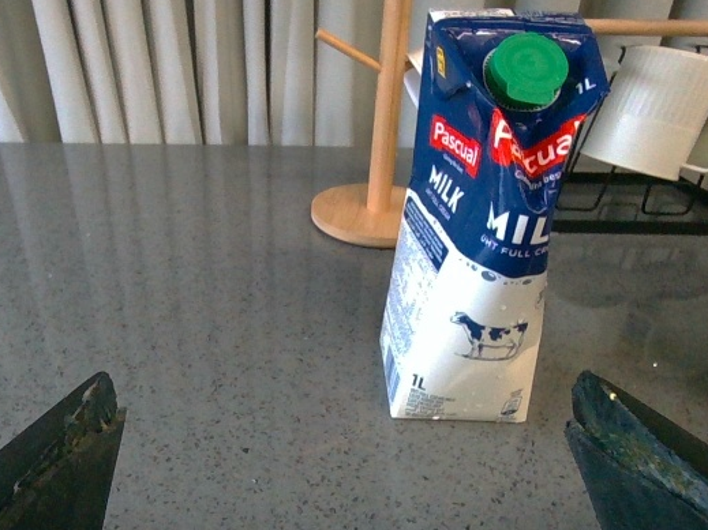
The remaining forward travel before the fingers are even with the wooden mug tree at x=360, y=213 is 15.5in.
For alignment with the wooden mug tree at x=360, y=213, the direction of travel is right.
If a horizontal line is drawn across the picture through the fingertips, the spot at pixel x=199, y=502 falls below it.
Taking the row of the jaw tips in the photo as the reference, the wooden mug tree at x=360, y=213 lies above it.
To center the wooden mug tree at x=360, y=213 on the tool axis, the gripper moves 2.4in right and 5.7in down.
